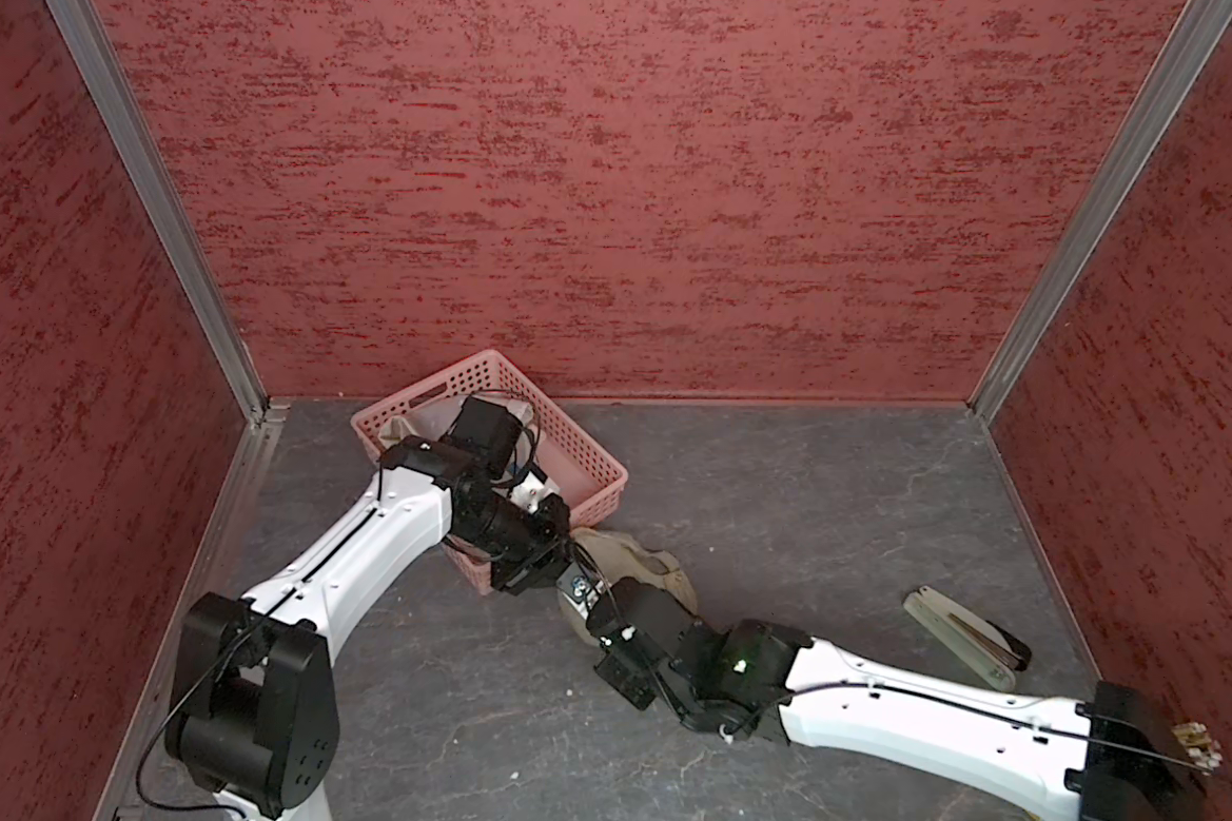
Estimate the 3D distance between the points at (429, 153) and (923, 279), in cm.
70.2
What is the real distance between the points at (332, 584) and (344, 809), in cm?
44.5
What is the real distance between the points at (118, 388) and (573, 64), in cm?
65.8
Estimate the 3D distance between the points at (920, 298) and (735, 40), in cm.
48.8
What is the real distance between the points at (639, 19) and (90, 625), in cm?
90.7
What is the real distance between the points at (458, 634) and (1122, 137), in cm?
101.0
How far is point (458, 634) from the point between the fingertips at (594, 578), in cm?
24.5
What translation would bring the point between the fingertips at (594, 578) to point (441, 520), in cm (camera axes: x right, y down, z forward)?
-12.8, -7.5, -20.5
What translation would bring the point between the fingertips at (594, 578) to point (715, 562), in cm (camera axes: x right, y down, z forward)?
16.7, 0.8, 22.0
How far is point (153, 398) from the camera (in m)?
1.005
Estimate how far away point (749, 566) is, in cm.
104.8
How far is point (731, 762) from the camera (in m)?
0.877
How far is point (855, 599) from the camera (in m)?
1.014
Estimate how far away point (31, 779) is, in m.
0.769
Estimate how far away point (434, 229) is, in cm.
102.6
